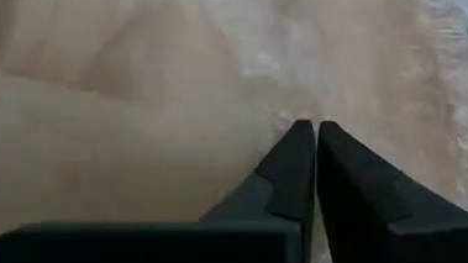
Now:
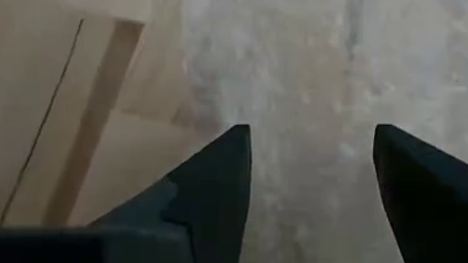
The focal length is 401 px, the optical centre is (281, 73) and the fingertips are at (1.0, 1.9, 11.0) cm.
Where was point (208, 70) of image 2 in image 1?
[119, 22]
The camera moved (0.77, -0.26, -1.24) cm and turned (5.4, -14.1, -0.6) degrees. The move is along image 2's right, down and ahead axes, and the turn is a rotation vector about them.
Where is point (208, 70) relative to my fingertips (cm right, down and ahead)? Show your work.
In image 1: (119, 22)
Lens distortion: small
With the camera's turn undone = (119, 22) rotated by (-5.4, 14.1, 0.6) degrees = (226, 61)
Disparity in x = 226 − 208 = 18 px
Pixels from centre = 226 − 281 = -55 px
Depth = (focal length × move right − pixels from centre × move ahead) ÷ disparity = (401 × 0.77 − (-55) × (-1.24)) ÷ 18 = (308.77 − 68.2) ÷ 18 = 240.57 ÷ 18 = 13.4 cm
Right of the camera = (x − centre x) × depth ÷ focal length = (208 − 281) × 13.4 ÷ 401 = -2.4 cm
Down from the camera = (y − centre y) × depth ÷ focal length = (70 − 73) × 13.4 ÷ 401 = -0.1 cm
Offset = (right, down, depth) − fingertips = (-2.4, -0.1, 13.4) − (1.0, 1.9, 11.0) = (-3.4, -2.0, 2.4) cm
Between the fingers? no
